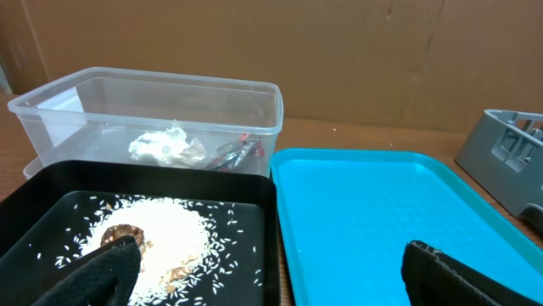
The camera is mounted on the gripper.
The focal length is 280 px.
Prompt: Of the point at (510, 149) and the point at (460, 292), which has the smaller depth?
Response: Going with the point at (460, 292).

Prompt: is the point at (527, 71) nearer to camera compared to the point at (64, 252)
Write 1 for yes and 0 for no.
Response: 0

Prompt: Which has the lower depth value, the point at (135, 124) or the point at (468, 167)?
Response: The point at (135, 124), it seems.

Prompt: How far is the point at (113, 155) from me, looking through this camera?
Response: Its depth is about 14.2in.

